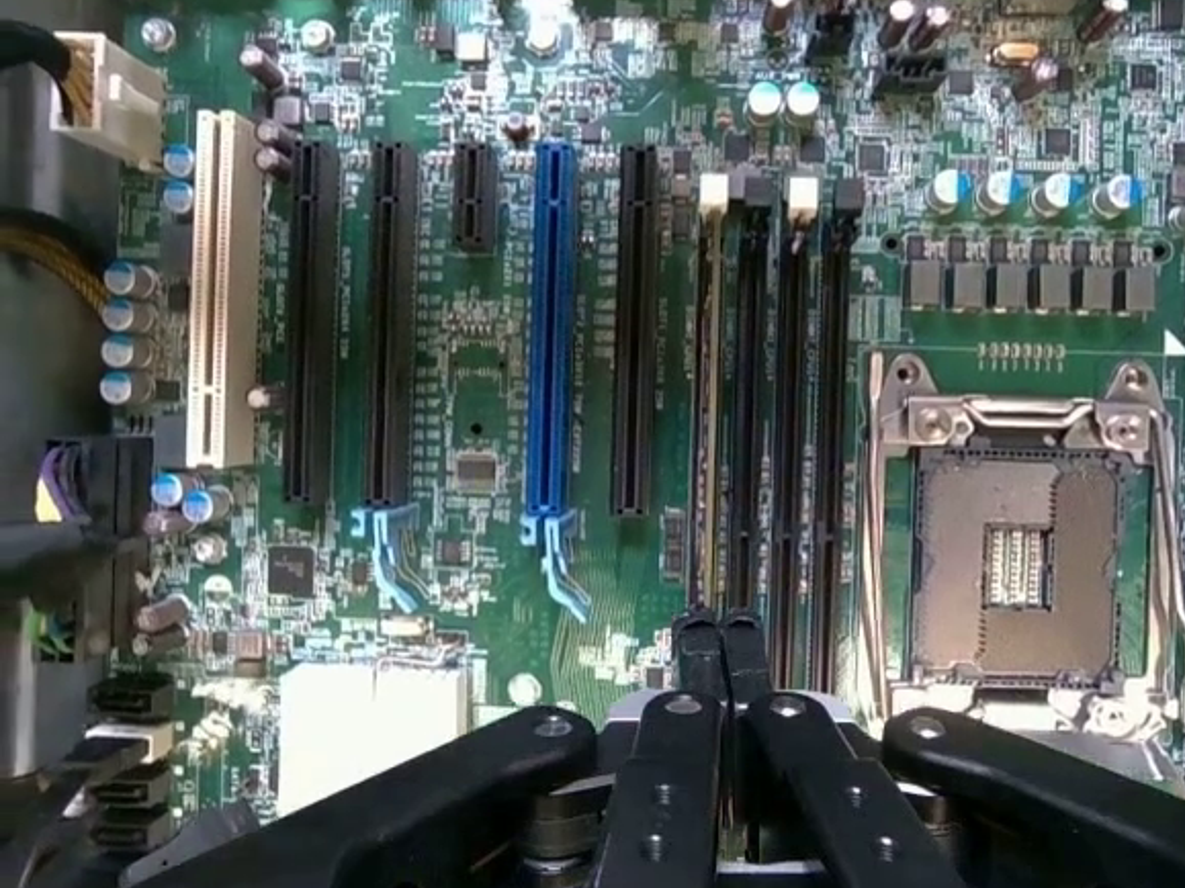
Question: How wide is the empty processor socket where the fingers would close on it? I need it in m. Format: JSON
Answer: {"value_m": 0.048}

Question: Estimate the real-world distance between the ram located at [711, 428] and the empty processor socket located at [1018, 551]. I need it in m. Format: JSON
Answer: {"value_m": 0.082}

